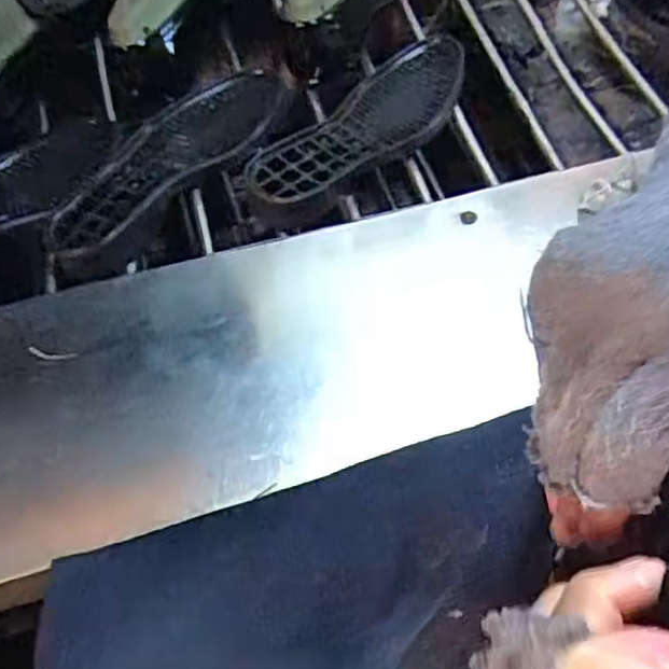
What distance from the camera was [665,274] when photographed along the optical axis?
187 mm

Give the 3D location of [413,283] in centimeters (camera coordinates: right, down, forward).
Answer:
(6.5, -3.7, 56.7)

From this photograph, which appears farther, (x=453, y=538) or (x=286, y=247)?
(x=286, y=247)

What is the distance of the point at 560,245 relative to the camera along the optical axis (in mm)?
224

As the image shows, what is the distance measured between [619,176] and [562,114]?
0.278 meters

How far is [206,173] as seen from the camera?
0.676 meters

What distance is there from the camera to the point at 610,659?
144 mm

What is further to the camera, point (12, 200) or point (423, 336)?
point (12, 200)

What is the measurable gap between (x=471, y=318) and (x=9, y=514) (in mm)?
417

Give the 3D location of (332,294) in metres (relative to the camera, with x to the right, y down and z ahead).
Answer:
(0.001, -0.027, 0.556)

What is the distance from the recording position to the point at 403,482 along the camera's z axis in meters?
0.406

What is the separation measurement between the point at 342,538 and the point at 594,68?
700mm

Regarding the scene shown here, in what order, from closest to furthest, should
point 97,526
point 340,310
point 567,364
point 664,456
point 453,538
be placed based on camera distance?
point 664,456 < point 567,364 < point 453,538 < point 340,310 < point 97,526

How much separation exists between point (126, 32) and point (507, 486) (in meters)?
0.555

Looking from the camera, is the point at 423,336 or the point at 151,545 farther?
the point at 423,336

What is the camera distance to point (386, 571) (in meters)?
0.384

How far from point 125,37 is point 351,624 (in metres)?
0.575

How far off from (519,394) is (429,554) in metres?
0.259

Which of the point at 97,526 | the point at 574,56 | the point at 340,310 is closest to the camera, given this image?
the point at 340,310

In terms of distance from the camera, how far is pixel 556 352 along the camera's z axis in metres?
0.225

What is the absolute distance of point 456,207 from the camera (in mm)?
584

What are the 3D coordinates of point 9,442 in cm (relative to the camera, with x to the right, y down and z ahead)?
(-24.8, 8.7, 55.8)

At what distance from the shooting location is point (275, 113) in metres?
0.692
